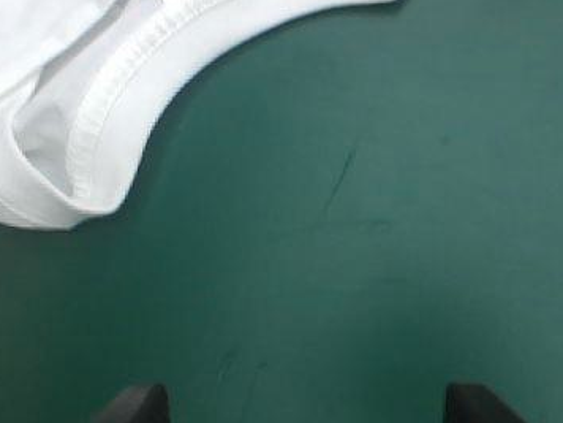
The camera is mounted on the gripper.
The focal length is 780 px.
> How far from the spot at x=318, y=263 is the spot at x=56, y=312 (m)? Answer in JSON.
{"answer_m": 0.106}
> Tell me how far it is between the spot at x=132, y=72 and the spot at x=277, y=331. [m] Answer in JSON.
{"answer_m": 0.113}
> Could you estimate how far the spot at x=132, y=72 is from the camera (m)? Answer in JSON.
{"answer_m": 0.299}
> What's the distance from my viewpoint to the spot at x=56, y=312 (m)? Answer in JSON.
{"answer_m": 0.310}
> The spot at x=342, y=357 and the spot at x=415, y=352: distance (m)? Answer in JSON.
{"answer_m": 0.027}
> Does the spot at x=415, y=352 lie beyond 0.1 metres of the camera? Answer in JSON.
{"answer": true}
